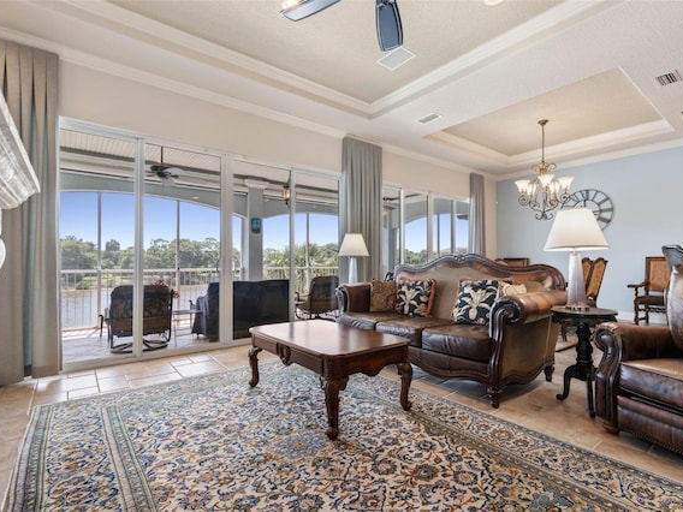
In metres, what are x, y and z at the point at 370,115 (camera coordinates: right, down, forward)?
(0.39, -1.81, 4.76)

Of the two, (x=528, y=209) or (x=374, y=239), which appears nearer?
(x=374, y=239)

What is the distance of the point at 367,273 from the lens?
17.8ft

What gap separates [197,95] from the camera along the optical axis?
406 cm

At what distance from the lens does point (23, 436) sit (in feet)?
7.04

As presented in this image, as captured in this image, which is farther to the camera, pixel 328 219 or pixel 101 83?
pixel 328 219

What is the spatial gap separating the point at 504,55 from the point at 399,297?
246 centimetres

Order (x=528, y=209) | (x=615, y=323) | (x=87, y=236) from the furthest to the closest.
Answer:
1. (x=528, y=209)
2. (x=87, y=236)
3. (x=615, y=323)

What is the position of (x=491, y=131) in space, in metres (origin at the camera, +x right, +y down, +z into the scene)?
(2.34, -1.94, 5.66)

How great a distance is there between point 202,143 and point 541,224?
245 inches

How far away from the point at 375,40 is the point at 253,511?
11.7 ft

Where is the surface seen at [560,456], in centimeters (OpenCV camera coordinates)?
(112, 102, 184)

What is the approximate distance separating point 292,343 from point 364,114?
3368 mm

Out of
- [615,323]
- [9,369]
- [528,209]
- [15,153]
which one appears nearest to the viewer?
[15,153]

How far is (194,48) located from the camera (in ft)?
11.1

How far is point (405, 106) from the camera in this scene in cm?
436

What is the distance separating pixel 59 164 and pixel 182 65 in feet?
4.69

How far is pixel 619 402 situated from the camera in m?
1.99

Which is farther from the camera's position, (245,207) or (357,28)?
(245,207)

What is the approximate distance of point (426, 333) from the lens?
9.71 ft

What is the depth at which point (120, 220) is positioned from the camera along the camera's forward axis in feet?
12.6

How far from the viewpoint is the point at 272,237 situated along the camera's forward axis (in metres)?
4.87

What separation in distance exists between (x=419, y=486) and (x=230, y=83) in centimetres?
389
